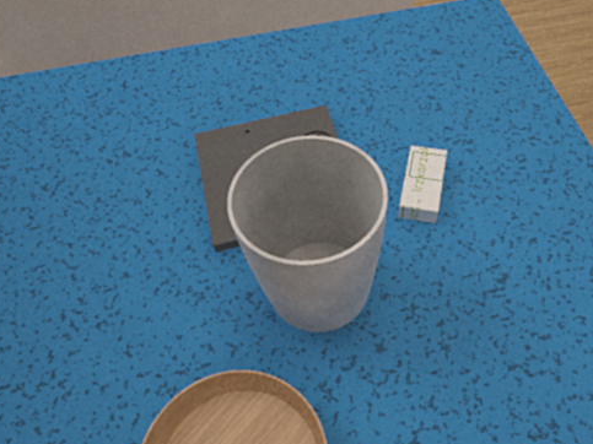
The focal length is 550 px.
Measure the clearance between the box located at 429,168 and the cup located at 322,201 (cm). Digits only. 5
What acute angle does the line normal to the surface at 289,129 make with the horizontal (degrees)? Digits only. 90
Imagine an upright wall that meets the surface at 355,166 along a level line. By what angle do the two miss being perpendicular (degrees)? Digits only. 88
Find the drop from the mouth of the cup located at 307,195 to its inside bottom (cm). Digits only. 11
